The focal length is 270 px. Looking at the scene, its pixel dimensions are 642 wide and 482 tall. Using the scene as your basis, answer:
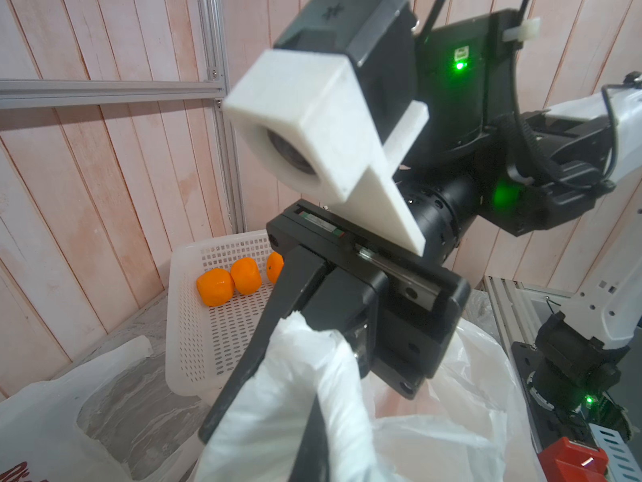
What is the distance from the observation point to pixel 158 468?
343mm

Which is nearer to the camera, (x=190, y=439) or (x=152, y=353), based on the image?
(x=190, y=439)

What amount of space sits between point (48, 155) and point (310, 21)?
1.779 ft

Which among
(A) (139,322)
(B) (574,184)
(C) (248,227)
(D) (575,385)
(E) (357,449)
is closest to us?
(E) (357,449)

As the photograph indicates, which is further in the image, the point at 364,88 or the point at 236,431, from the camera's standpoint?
the point at 236,431

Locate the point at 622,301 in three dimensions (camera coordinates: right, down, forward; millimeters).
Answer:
(361, 67, 300)

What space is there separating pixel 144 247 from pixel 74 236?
0.414 feet

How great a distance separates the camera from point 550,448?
314mm

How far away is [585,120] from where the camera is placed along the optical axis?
20.6cm

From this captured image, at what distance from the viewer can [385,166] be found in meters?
0.082

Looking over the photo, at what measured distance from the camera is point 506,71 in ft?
0.463

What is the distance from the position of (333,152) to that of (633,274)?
1.392 feet

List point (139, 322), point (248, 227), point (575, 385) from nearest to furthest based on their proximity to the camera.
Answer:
point (575, 385) → point (139, 322) → point (248, 227)

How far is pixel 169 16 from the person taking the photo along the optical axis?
0.564 meters

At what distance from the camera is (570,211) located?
0.178 meters

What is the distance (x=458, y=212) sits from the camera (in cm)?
16.4

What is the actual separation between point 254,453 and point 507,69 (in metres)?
0.202

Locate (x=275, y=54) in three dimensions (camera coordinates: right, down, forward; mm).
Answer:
(-12, -45, 72)

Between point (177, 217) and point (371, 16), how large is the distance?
2.256 feet

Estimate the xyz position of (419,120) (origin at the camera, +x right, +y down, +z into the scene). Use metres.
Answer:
(0.033, -0.038, 0.090)

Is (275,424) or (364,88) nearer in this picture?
(364,88)

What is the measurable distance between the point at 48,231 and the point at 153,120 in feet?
0.863

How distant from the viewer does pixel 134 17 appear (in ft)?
1.661
